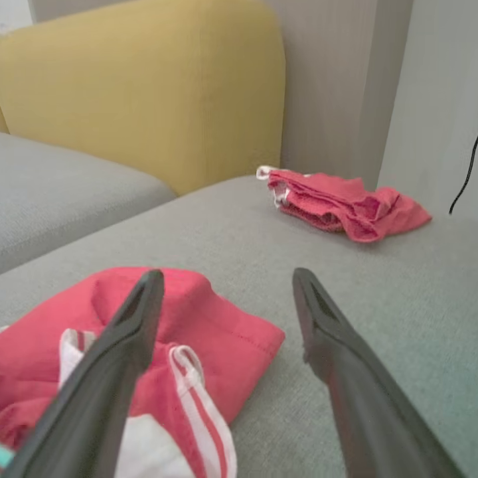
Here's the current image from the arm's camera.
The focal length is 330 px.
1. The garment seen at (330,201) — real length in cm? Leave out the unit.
18.3
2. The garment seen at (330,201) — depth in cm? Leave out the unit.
33.9
